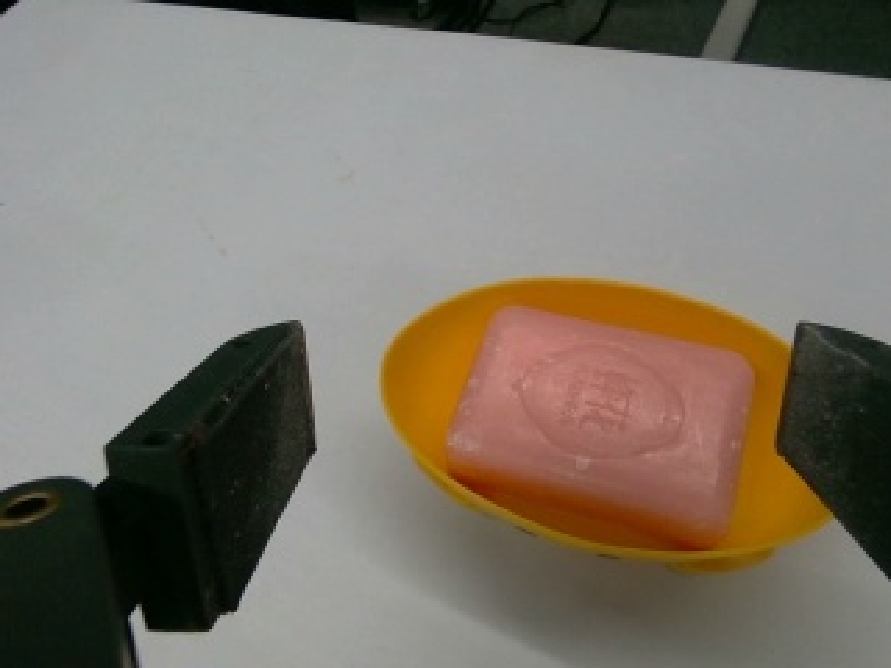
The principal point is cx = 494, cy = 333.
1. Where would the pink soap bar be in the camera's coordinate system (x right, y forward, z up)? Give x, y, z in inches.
(1.0, 6.2, -1.1)
